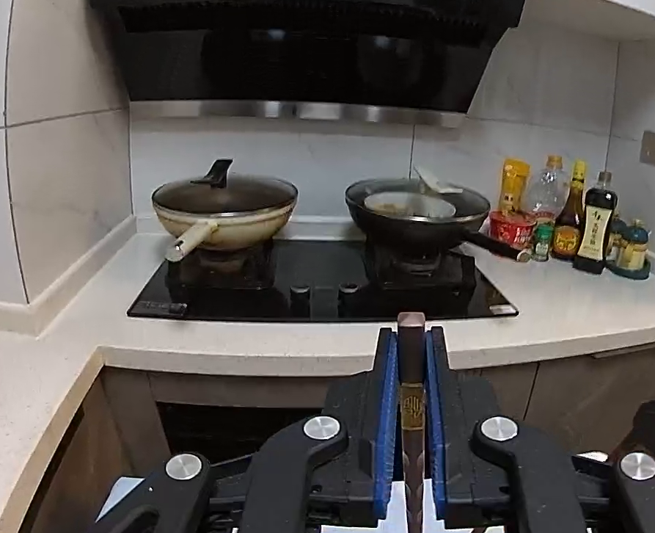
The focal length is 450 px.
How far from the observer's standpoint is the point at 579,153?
120.9cm

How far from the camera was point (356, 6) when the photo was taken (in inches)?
30.99

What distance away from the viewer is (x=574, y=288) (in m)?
0.95

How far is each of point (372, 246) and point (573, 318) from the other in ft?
1.61

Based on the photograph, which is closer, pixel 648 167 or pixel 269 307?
pixel 269 307

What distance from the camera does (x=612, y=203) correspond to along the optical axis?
0.95m

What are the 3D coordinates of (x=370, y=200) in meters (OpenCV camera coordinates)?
(0.096, -0.149, 1.003)

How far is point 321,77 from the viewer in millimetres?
1010

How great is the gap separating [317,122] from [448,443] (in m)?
1.15

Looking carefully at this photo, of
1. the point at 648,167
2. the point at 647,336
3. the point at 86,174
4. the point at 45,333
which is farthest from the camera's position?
the point at 648,167

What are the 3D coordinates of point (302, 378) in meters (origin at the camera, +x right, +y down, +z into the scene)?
(-0.045, 0.186, 0.739)

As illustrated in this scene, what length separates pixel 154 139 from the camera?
114.0 centimetres

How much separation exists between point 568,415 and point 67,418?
3.084 ft

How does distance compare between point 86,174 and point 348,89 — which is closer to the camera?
point 86,174

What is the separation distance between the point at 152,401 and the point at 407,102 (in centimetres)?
89.3

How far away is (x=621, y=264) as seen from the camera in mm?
1014

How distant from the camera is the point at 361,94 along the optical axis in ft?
3.44

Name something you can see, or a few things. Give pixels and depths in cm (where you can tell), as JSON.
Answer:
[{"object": "cream lidded wok", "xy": [223, 208], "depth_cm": 87.2}, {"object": "black cooktop", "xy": [322, 289], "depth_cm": 92.9}, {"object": "black pan", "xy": [417, 212]}]
